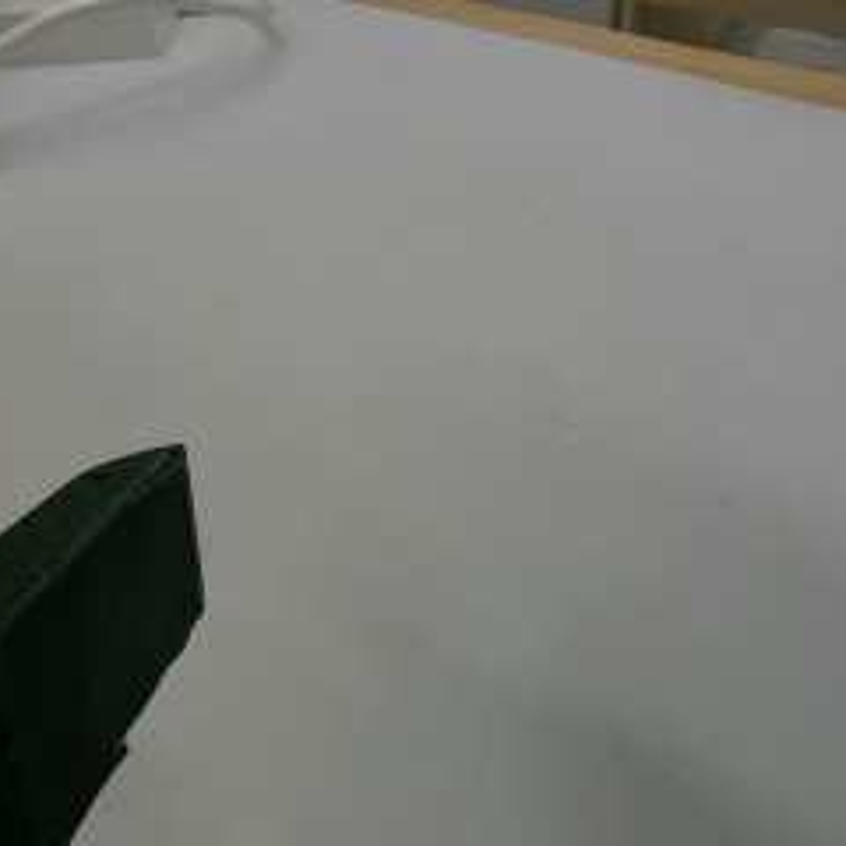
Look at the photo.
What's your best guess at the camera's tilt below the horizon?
45 degrees.
